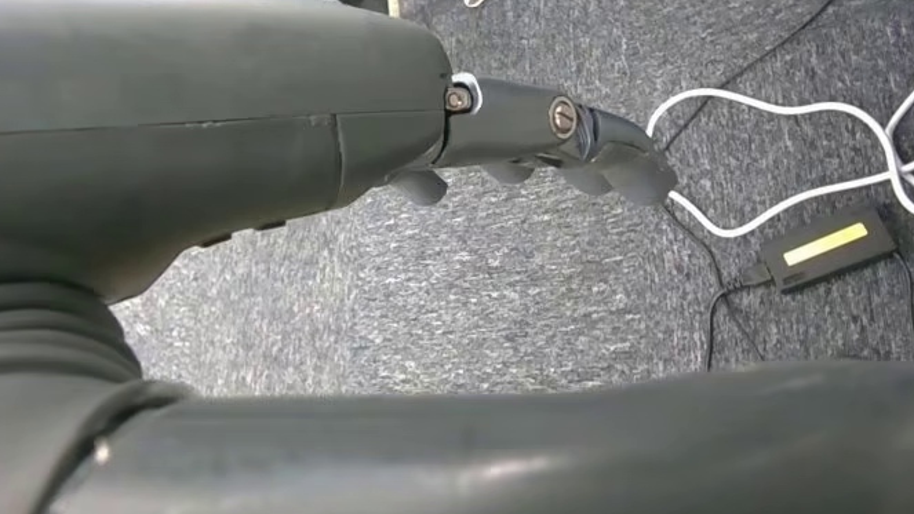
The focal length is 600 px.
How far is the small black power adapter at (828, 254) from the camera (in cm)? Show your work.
Physical size ≈ 4.3 cm
Endpoints: (816, 221), (836, 274)
Size in the image = √((836 − 816)² + (274 − 221)²) = 57 px
Distance = focal length × physical size / size in the image = 600 × 4.3 / 57 = 45.3 cm
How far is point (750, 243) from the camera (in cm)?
47.7
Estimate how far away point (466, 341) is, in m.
0.598
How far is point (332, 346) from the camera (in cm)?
68.1
